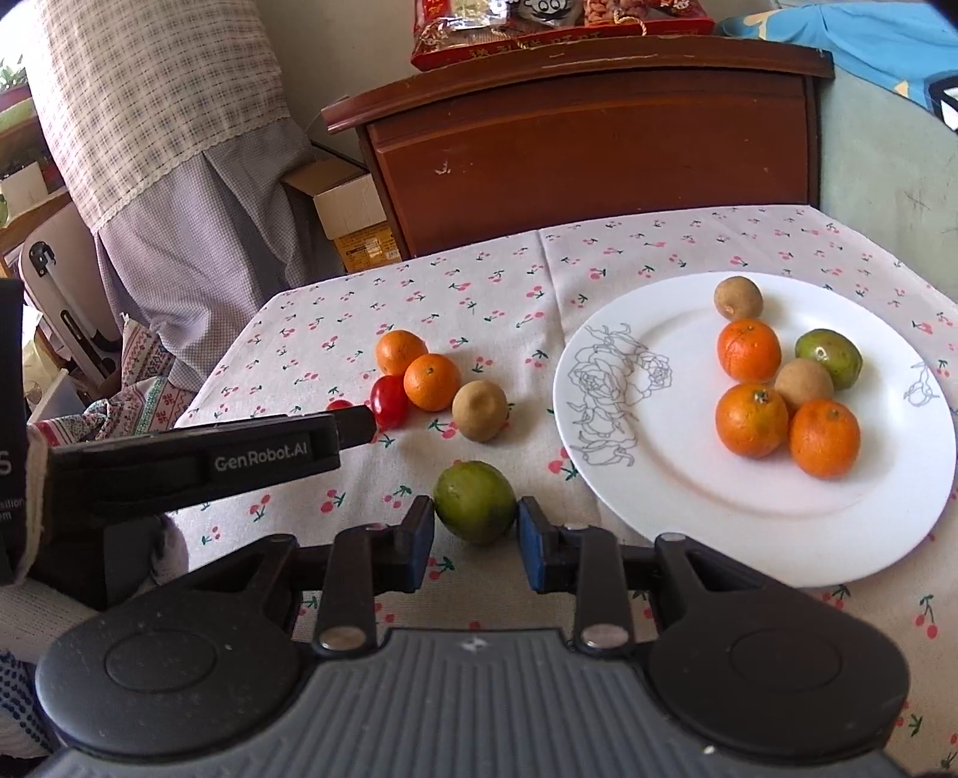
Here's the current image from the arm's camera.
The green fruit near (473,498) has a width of 2.8 cm.
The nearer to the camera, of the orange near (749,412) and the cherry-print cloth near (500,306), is the orange.
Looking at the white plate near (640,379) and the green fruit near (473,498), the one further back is the white plate.
